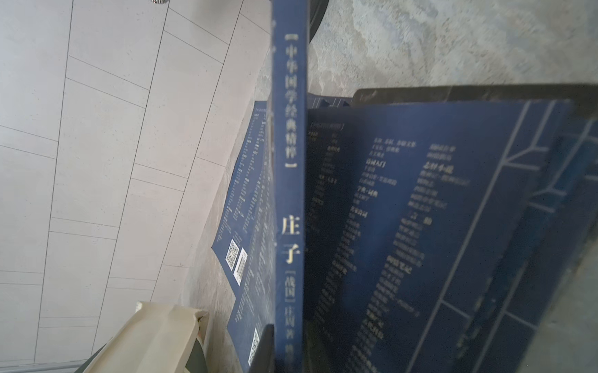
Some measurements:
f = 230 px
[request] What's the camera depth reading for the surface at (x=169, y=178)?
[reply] 56.2 centimeters
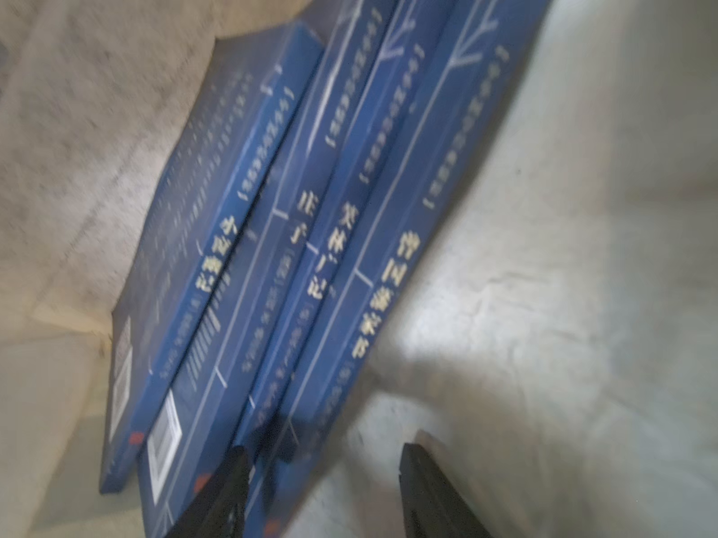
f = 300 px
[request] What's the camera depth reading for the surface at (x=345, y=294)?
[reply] 9.2 centimeters
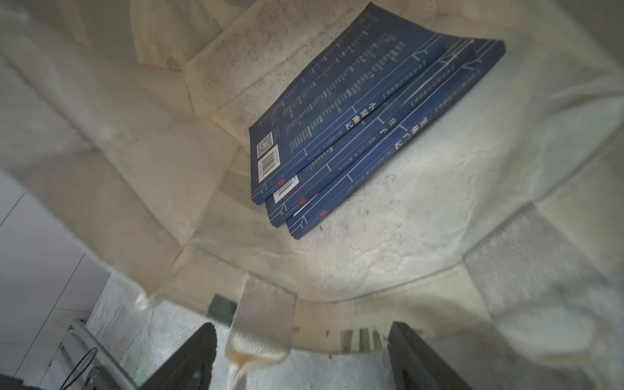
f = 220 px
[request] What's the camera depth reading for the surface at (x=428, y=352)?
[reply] 7.3 centimeters
